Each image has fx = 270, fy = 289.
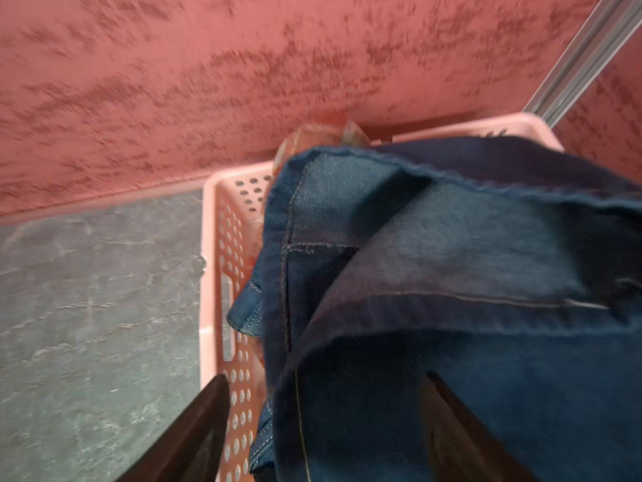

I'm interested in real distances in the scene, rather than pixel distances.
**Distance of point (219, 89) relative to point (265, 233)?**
0.223 meters

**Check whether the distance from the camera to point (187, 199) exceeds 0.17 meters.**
yes

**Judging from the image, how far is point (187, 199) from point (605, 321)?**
0.391 meters

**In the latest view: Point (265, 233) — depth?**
0.130 meters

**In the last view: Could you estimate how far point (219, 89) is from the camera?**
0.281 meters

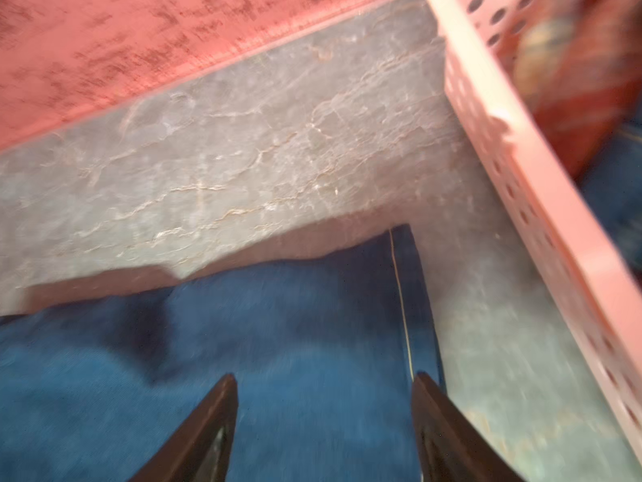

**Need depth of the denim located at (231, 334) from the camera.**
0.185 meters

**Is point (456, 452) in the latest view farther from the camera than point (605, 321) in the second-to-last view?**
no

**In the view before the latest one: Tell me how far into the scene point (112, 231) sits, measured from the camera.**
0.345 meters

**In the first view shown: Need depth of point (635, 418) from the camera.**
0.093 meters

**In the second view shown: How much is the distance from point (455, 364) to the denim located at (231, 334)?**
0.142 meters

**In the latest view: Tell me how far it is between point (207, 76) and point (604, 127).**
0.323 meters

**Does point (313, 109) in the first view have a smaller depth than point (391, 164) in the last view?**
no

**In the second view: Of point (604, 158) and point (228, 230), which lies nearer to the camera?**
point (604, 158)

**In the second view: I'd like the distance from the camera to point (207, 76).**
0.290 meters

